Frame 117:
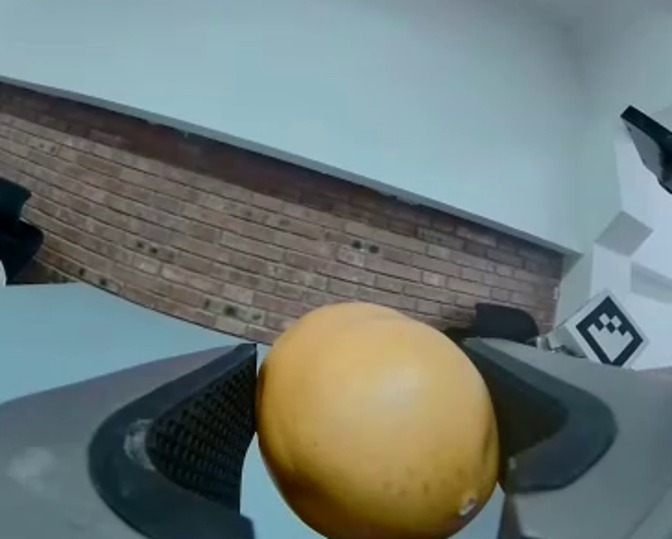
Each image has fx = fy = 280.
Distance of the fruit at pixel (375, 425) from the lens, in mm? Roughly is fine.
58 millimetres
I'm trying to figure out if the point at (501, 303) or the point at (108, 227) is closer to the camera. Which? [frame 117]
the point at (108, 227)
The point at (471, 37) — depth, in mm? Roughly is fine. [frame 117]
1002 millimetres
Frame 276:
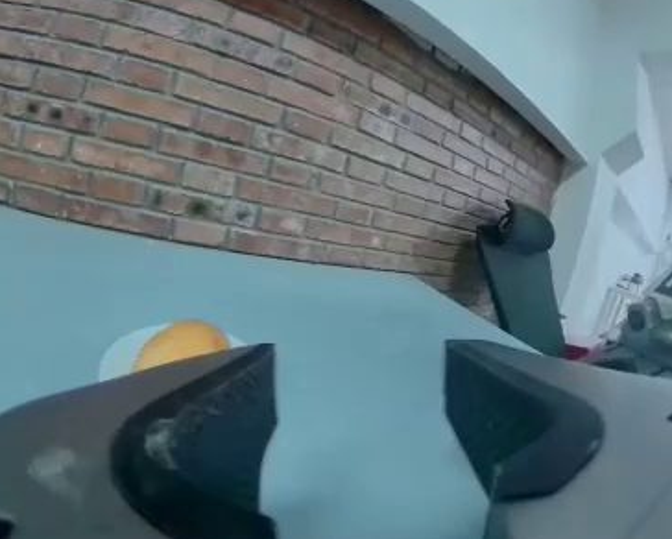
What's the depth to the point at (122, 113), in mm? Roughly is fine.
427 millimetres
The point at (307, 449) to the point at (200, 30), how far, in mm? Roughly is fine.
711 millimetres
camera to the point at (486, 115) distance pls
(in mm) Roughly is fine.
798 millimetres
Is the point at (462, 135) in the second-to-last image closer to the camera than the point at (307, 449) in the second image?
no
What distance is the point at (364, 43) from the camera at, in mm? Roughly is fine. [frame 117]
920 millimetres
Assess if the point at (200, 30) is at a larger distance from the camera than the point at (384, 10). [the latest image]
no
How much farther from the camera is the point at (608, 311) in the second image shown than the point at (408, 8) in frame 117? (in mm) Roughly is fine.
1455 millimetres
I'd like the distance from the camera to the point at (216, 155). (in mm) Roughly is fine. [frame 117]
972 millimetres
